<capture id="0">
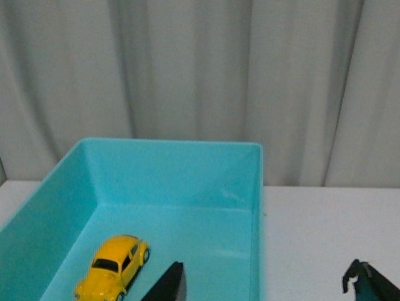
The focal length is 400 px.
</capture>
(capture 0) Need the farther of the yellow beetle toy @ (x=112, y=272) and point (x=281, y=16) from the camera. Point (x=281, y=16)
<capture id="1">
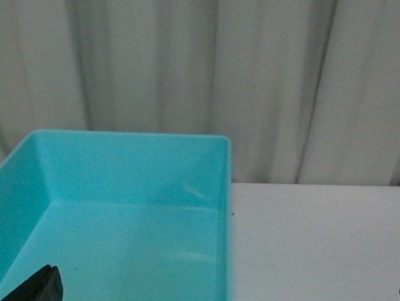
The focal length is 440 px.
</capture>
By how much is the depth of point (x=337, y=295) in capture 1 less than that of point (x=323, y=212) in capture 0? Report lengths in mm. 114mm
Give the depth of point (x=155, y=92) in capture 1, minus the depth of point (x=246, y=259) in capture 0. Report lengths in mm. 88mm
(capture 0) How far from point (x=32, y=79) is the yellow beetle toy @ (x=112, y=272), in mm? 304mm
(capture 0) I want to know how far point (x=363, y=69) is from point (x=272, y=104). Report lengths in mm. 123mm
